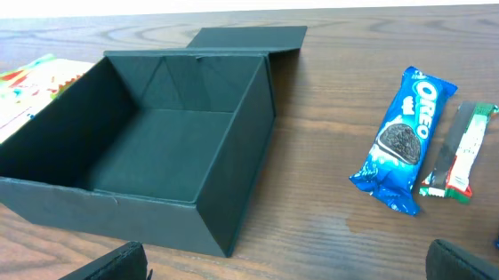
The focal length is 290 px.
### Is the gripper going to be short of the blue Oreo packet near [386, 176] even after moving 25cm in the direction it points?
No

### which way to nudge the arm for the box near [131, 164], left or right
left

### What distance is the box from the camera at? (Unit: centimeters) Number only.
31.7

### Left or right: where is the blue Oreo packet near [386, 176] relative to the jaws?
right

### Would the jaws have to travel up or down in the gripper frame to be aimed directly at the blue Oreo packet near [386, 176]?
down

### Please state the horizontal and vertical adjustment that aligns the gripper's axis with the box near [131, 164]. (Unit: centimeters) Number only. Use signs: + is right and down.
-16.8, 6.6

